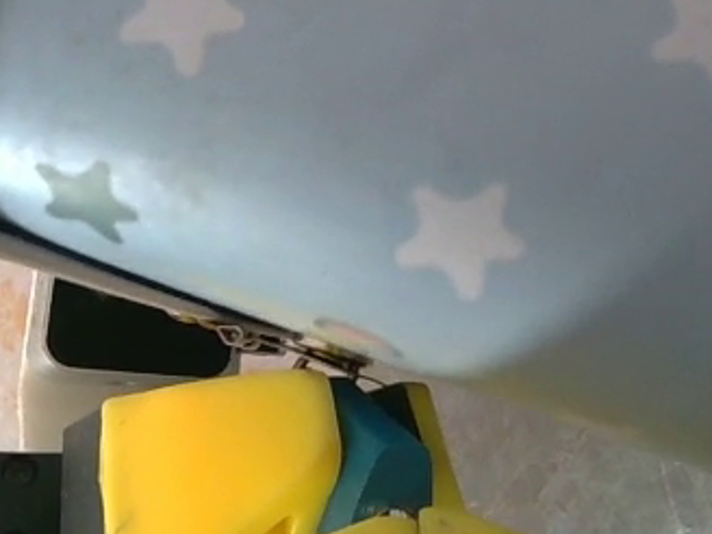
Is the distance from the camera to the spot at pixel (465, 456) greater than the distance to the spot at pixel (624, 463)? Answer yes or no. yes
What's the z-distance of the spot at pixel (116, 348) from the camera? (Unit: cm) Roughly 19.2 centimeters from the viewpoint.
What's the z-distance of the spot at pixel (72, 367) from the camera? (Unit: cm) The camera is 18.9 centimeters from the spot at pixel (72, 367).
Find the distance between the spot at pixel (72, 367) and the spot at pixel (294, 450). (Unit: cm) My estimate is 9.6 centimeters.
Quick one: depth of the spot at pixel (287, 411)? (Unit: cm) 11.2 centimeters, roughly.
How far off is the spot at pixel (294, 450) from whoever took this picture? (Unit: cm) Close to 10.8 centimeters.
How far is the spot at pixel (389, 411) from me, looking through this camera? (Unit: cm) 11.4 centimeters or so.
